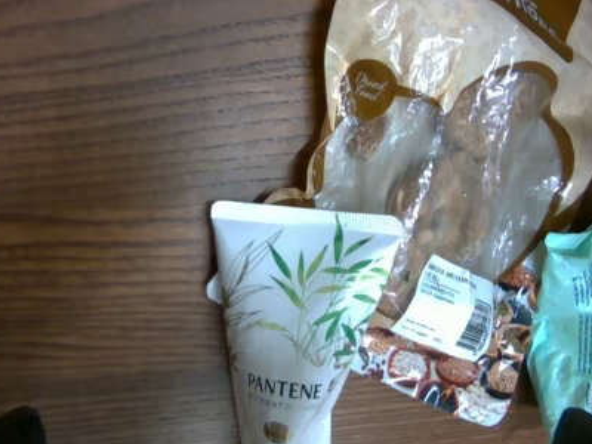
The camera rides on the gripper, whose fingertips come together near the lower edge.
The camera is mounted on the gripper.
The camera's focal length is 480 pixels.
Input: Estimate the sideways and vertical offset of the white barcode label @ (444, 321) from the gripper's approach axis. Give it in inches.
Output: right: 2.8 in; down: 1.9 in
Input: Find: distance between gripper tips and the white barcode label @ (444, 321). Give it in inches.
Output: 5.6 in
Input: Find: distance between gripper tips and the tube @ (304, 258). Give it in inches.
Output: 4.3 in
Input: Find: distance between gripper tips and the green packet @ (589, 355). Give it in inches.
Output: 8.3 in
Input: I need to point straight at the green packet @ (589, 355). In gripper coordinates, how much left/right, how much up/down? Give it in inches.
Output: right: 6.0 in; down: 3.0 in
